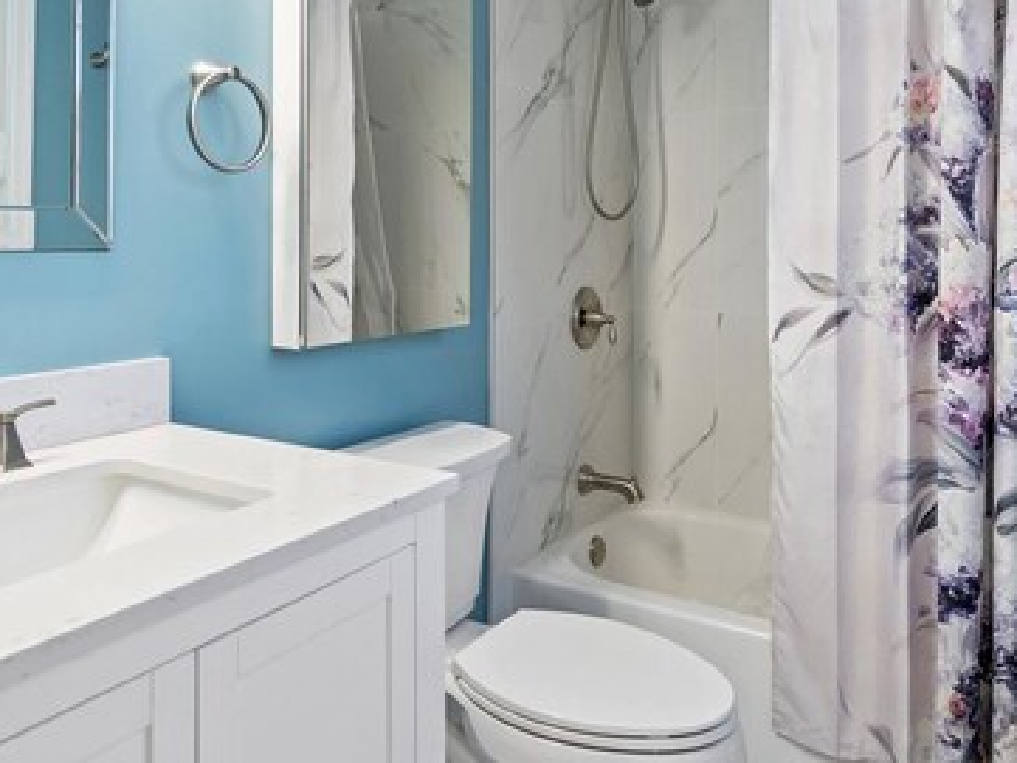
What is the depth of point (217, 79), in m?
1.416
